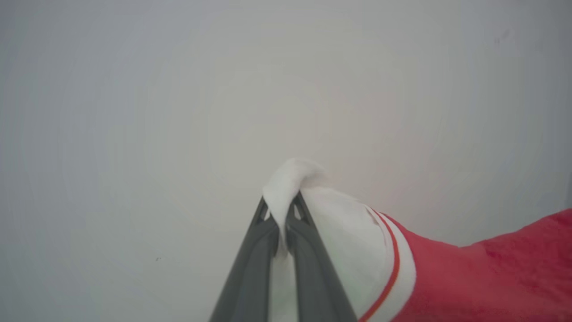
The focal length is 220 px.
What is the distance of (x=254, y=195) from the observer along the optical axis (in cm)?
24.9

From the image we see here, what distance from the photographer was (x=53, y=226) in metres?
0.230

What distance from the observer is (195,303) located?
0.258 metres

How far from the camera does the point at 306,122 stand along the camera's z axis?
0.332m

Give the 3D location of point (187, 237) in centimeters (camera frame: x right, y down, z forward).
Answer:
(-11.1, 9.6, 24.8)

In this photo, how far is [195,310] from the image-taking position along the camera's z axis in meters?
0.258

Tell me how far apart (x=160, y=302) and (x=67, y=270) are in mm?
111

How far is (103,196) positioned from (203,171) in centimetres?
11.3

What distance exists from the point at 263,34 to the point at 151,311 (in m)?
0.389

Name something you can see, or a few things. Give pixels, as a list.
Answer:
- jersey (469, 277)

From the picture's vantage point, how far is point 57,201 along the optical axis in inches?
9.07

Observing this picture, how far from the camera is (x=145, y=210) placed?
0.240 metres

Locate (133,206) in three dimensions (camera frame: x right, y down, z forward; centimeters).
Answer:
(-16.7, 5.8, 23.8)

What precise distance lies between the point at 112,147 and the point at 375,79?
0.367 metres

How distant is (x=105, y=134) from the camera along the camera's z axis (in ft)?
0.793
